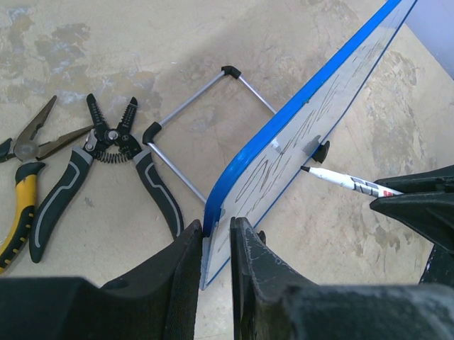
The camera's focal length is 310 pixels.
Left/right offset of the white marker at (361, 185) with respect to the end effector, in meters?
right 0.101 meters
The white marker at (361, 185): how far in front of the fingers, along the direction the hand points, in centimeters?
6.2 centimeters
